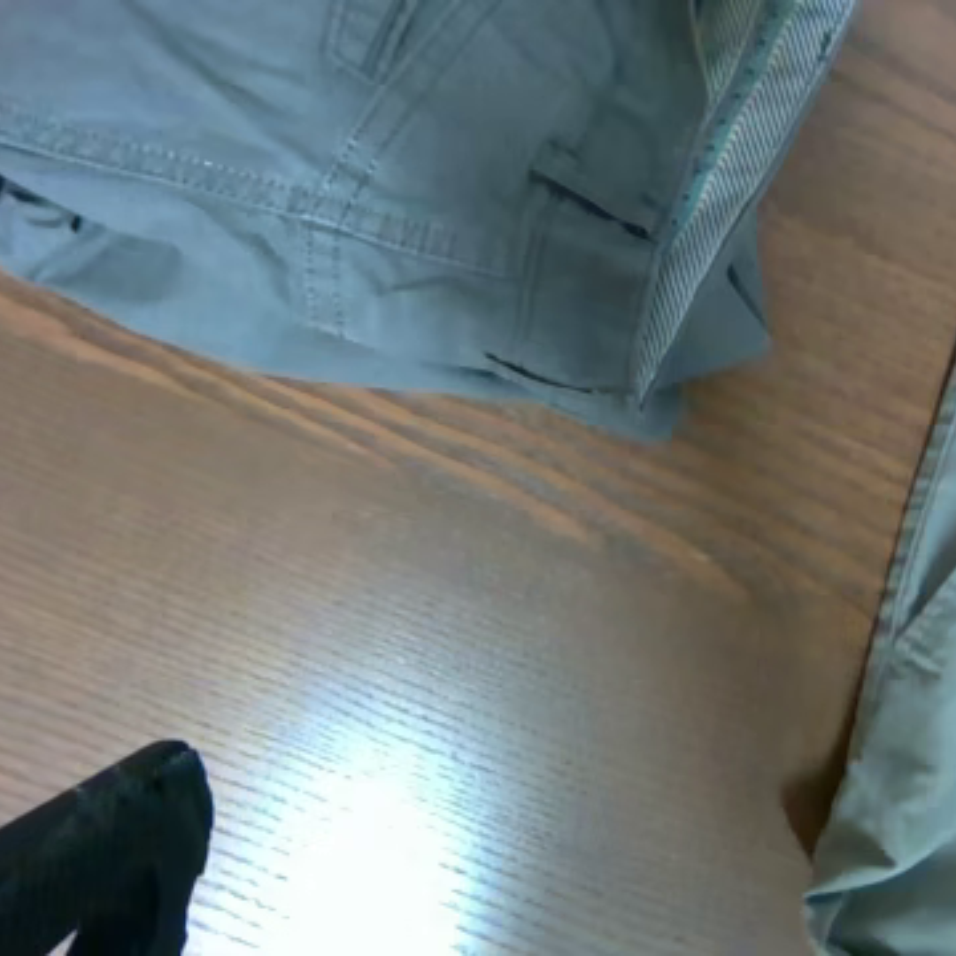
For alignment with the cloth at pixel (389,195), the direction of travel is left.
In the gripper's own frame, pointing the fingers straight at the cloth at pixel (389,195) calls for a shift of 61 mm to the left and 35 mm up.
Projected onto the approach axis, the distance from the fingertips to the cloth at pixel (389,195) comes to 199 mm.
